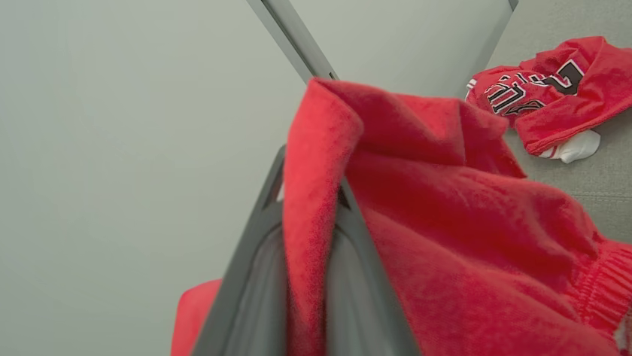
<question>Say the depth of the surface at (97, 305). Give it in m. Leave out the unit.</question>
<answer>0.529</answer>
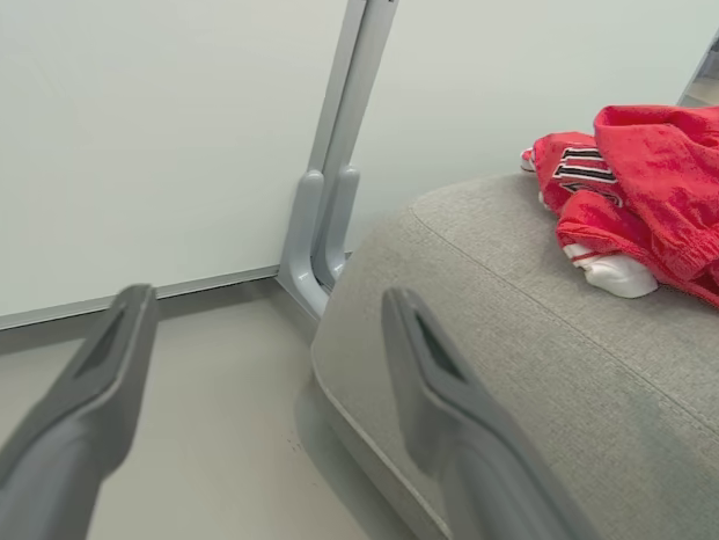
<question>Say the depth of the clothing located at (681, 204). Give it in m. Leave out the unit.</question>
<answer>0.441</answer>
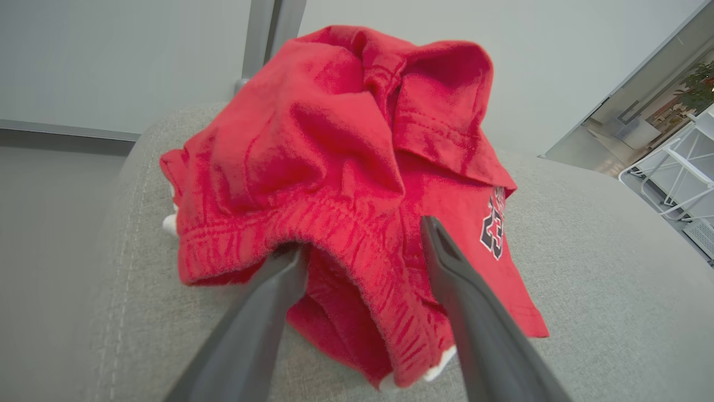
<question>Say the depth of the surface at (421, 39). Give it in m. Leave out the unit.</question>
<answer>0.546</answer>
